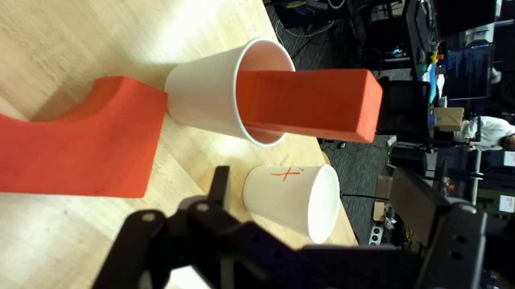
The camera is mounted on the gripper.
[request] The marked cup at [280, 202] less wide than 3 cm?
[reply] no
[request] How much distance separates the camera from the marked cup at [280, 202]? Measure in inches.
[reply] around 12.1 in
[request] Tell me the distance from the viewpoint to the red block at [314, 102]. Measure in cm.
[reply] around 17.9 cm
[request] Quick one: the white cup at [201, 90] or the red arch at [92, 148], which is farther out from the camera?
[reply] the white cup
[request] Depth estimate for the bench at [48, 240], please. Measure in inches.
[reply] around 7.5 in
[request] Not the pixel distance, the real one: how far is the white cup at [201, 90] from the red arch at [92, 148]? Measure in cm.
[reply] around 8.1 cm
